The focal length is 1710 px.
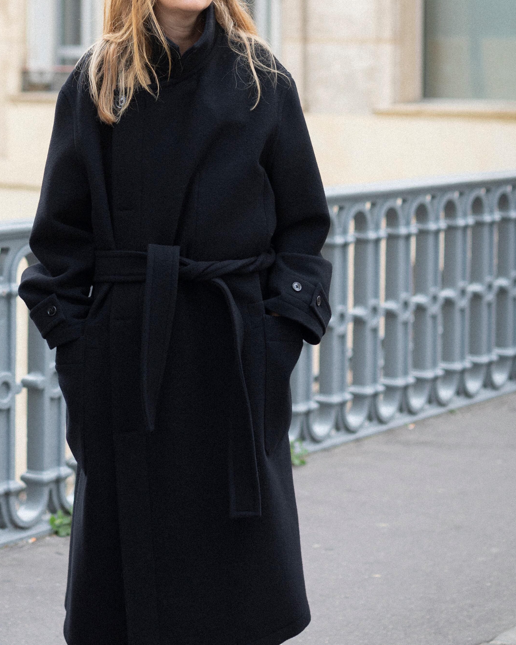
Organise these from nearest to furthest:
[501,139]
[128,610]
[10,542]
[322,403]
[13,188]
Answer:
[128,610] → [10,542] → [322,403] → [501,139] → [13,188]

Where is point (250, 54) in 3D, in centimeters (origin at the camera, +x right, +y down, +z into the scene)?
(-2, -57, 361)

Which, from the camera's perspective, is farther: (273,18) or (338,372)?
(273,18)

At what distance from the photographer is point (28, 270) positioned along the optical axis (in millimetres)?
3754

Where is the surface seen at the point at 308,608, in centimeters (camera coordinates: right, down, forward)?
(10, 60, 363)

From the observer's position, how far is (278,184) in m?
3.64

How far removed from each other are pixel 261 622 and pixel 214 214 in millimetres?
842

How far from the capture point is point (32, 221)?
539 centimetres

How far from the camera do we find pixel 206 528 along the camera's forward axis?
11.6ft

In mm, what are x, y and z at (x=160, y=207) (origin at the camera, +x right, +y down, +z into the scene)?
(-201, -238, 3522)

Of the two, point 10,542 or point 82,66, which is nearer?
point 82,66

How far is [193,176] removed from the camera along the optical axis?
3536 mm

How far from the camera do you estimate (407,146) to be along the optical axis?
53.6 feet

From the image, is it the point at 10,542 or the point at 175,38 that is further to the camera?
the point at 10,542

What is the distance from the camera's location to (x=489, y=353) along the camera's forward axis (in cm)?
878

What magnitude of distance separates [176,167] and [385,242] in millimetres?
4638

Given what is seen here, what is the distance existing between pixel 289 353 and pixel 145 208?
428mm

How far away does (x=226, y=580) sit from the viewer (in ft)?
11.6

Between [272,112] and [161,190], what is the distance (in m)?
0.30

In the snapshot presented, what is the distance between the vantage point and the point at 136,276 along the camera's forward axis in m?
3.53

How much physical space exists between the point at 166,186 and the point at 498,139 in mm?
12565

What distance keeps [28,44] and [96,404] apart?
1574 centimetres

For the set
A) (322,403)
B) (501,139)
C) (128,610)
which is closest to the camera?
(128,610)
